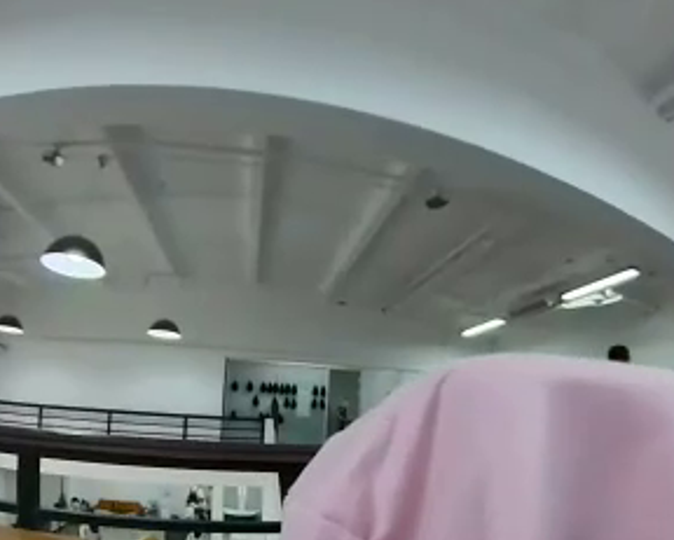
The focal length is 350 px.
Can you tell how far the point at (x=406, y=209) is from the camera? I'd estimate 458.7 cm.
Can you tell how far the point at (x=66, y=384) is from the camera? I'd estimate 561.3 cm.
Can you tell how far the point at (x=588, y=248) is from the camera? I'd estimate 462.3 cm.
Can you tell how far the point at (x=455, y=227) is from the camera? I'd estimate 486.2 cm.
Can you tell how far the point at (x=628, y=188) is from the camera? I'd estimate 175.8 cm.
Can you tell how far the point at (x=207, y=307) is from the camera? I'd estimate 681.3 cm.
